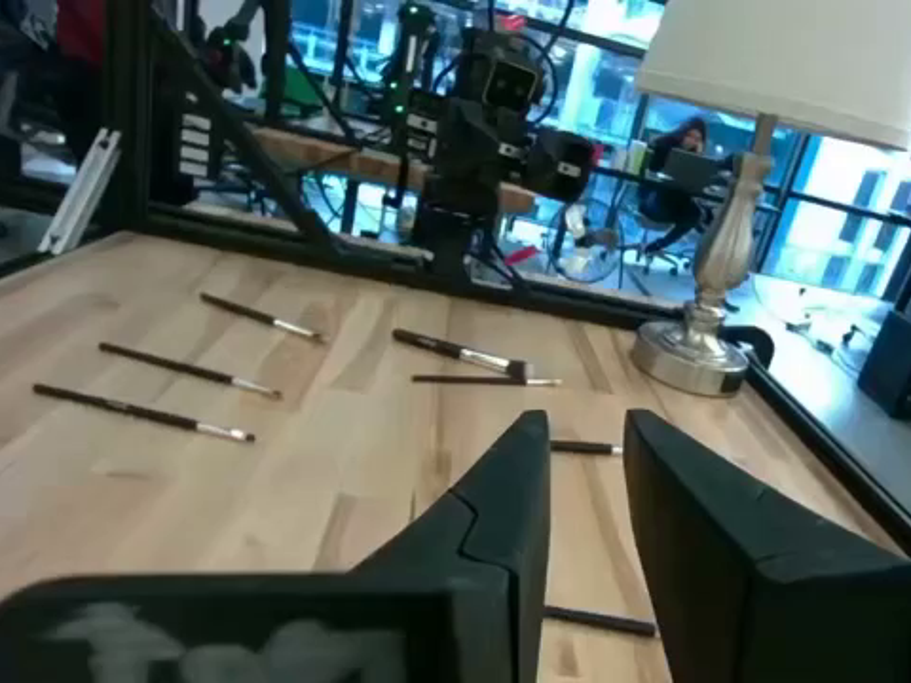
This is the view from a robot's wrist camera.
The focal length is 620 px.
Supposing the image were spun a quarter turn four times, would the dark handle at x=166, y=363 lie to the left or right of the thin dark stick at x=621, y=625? left
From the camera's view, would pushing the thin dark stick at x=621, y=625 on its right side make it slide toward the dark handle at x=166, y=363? yes
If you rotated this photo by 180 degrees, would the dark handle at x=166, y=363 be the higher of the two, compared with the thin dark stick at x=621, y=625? no
